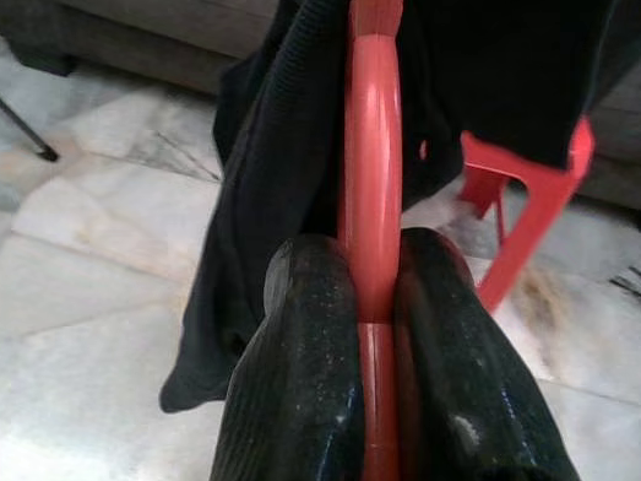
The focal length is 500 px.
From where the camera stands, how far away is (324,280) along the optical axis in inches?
2.94

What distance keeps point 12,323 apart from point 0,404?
4.82 inches

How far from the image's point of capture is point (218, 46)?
0.91 m

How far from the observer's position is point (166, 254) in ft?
2.88

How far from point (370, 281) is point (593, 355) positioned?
1014 millimetres

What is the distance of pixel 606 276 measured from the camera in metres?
1.06

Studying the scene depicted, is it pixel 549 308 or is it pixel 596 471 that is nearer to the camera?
pixel 596 471

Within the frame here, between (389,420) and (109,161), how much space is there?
0.99 m

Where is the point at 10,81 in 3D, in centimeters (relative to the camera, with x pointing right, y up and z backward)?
(-63.9, 32.7, -101.7)

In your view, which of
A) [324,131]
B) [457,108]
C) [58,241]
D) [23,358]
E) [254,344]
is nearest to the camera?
[254,344]

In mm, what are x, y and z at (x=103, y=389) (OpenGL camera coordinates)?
(-319, -219, -737)

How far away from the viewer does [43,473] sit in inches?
26.29

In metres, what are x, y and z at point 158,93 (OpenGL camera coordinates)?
(-0.353, 0.320, -1.079)

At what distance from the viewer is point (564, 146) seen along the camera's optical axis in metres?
0.14

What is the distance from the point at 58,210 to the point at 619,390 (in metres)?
1.06

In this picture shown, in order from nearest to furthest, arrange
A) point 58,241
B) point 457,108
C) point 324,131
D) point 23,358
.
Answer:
point 324,131 < point 457,108 < point 23,358 < point 58,241

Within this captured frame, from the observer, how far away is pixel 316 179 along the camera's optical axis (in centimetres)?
12.7

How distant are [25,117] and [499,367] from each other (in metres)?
1.13

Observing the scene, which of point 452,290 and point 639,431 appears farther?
point 639,431

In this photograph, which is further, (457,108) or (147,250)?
(147,250)

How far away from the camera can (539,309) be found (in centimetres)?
97.4

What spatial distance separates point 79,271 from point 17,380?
0.19 meters

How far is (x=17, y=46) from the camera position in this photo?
980mm
